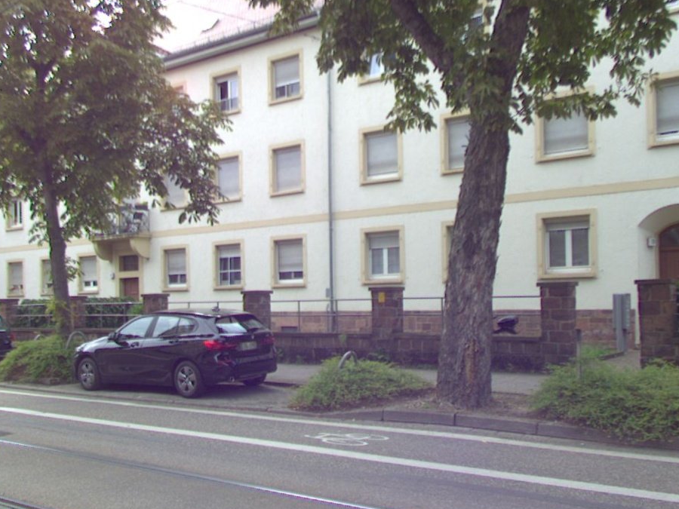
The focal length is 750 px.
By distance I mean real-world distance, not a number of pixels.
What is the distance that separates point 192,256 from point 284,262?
424 cm

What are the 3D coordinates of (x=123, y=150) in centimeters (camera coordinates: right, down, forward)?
(-440, -205, 1512)

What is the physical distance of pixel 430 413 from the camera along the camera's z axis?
32.9ft

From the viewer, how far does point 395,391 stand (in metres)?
11.2

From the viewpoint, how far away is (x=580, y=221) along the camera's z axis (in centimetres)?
1970

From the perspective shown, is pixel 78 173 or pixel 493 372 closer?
pixel 493 372

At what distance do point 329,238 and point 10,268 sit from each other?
18171mm

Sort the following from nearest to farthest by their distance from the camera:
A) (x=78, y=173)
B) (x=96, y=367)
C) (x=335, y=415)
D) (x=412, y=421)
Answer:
1. (x=412, y=421)
2. (x=335, y=415)
3. (x=96, y=367)
4. (x=78, y=173)

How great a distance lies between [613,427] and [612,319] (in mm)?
11378

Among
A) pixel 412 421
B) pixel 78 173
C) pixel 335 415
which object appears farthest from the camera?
pixel 78 173

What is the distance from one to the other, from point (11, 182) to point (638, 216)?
1537 centimetres

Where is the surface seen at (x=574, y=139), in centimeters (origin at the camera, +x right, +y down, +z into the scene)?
(595, -285, 1989)

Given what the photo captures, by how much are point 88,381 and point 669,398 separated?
9.86m

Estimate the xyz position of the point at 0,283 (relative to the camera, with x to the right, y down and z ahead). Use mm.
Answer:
(-16083, 1302, 34589)

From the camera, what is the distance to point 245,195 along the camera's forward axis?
2595cm

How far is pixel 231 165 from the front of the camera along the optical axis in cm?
2647

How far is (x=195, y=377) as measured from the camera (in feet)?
39.6

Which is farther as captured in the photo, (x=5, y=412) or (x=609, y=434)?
(x=5, y=412)

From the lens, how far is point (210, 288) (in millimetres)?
26780

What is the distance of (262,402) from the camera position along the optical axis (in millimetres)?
12347

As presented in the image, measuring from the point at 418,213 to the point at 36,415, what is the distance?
44.2ft

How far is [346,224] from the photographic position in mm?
23573

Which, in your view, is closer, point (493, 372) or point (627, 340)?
point (493, 372)
